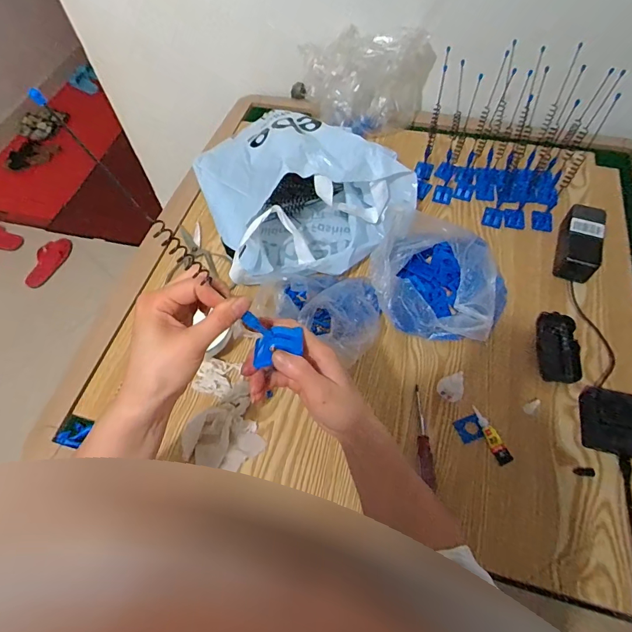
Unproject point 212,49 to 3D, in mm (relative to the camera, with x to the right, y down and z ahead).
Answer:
(-285, -733, 1114)

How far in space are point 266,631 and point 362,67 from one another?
0.955 meters

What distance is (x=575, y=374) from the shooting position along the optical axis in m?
0.562

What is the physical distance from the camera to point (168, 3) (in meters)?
1.056

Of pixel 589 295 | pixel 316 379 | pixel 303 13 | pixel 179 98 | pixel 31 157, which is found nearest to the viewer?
pixel 316 379

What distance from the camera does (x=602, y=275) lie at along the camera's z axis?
0.683 meters

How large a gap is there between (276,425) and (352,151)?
443 millimetres

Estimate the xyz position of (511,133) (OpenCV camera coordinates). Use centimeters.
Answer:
(33.7, -31.6, 70.1)

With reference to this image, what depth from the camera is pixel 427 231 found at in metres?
0.665

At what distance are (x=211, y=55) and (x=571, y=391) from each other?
1.188 metres

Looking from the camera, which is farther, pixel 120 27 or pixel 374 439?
pixel 120 27

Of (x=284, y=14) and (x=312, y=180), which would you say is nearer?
(x=312, y=180)

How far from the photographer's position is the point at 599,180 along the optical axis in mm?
793

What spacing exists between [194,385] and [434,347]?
372 mm

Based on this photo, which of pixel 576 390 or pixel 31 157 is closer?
pixel 576 390

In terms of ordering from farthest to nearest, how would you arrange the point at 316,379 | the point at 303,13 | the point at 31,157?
the point at 31,157 → the point at 303,13 → the point at 316,379

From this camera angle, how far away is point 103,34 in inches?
42.38

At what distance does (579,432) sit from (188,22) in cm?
128.6

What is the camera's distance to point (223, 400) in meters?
0.599

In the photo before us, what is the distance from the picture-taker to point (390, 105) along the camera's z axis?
83.3 centimetres

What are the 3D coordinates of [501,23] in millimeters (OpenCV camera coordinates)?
(388, -610, 848)

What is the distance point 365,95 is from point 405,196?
1.044 feet

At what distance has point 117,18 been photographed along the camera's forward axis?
3.458 feet
